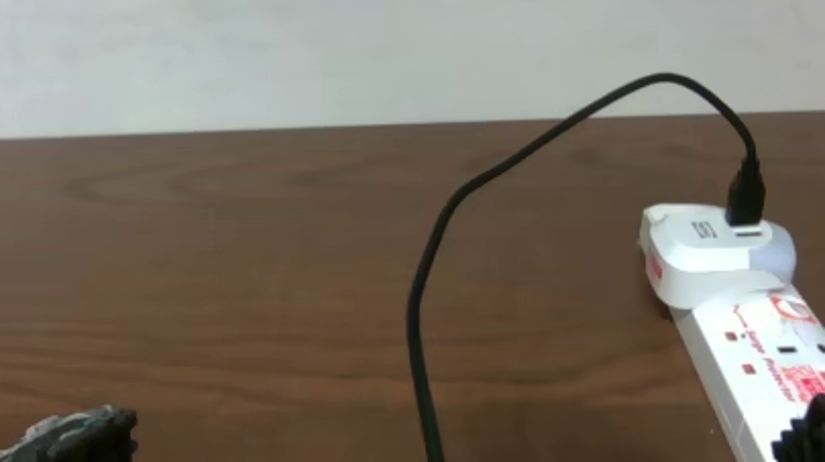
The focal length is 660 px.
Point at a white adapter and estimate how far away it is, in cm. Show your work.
Position in the image: (768, 359)
Opposite edges: (699, 373), (814, 316)
Apparent size = √((814 - 699)² + (373 - 316)²) = 128 px
True size ≈ 6.3 cm
Distance from the camera = focal length × true size / apparent size = 660 × 6.3 / 128 = 32.5 cm
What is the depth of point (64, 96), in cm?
60.8
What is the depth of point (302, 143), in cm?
59.5
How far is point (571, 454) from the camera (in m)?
0.289
